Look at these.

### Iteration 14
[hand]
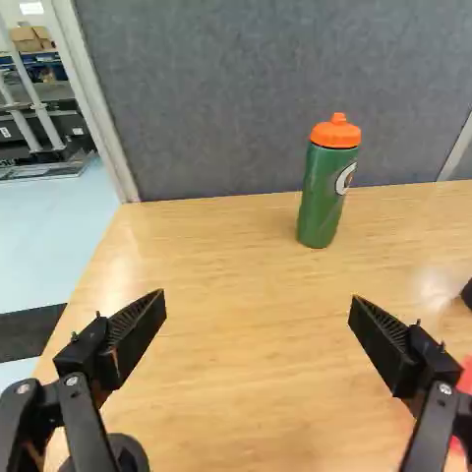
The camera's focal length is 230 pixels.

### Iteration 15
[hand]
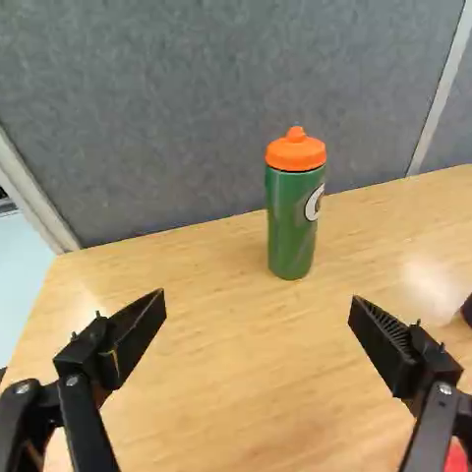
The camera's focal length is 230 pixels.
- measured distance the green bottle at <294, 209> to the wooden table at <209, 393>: 23.7 centimetres
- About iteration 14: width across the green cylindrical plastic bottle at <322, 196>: 7.1 centimetres
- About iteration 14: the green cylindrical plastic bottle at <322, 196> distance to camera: 36.6 centimetres
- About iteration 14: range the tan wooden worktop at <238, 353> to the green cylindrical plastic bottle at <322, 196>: 26.0 centimetres
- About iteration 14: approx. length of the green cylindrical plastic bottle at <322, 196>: 21.9 centimetres
